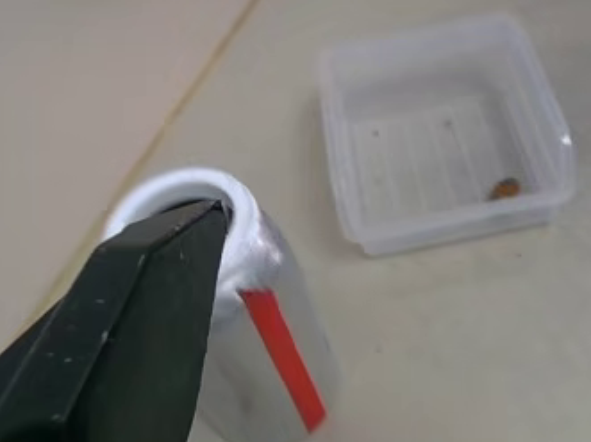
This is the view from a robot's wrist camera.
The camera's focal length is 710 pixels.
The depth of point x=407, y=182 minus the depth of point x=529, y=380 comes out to 65 mm.
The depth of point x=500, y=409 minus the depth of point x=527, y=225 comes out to -43 mm.
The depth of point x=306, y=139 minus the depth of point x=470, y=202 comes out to 45 mm.
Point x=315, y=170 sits 327 mm from the camera.
